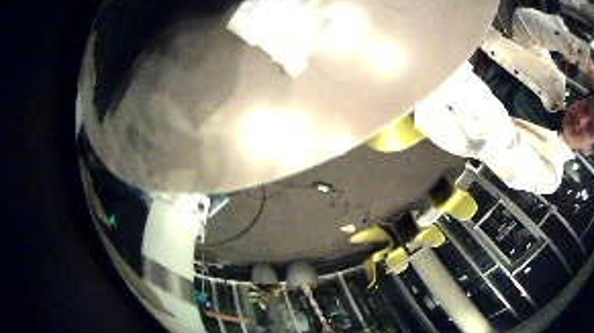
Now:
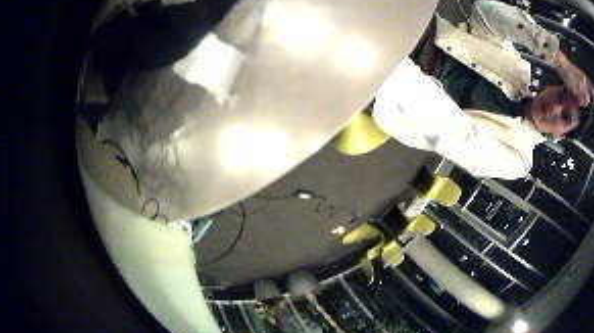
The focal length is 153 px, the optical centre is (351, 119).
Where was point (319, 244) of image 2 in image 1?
[327, 238]
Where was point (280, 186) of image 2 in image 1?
[305, 175]
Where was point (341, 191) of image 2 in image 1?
[360, 189]
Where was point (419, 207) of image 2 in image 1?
[432, 217]
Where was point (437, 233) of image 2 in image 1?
[445, 247]
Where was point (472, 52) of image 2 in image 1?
[515, 59]
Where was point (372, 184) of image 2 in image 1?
[391, 187]
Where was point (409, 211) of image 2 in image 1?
[421, 220]
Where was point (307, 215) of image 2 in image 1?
[322, 208]
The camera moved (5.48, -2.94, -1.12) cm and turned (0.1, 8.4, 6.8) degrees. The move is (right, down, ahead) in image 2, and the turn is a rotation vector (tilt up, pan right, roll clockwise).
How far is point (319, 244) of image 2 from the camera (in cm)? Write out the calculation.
In image 1: (327, 238)
Lens distortion: too large to triangulate
Depth by eye ≈ 172.9 cm
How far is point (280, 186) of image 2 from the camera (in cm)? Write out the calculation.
In image 1: (305, 175)
Lens distortion: too large to triangulate
Depth by eye ≈ 104.9 cm
